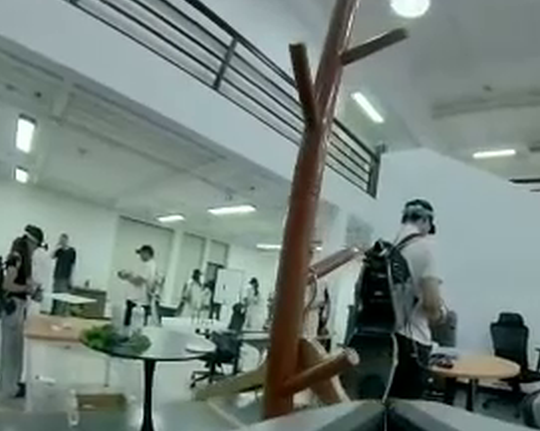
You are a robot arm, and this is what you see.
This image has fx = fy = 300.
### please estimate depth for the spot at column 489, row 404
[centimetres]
It's about 235.2 cm away.

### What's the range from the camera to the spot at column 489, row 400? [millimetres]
About 2449 mm from the camera.

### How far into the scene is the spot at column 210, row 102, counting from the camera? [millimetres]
Roughly 3119 mm.

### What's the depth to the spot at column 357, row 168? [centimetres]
It's about 515.3 cm away.

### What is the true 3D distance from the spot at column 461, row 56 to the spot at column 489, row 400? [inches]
That's roughly 243.9 in.

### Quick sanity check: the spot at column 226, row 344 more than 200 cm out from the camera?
Yep

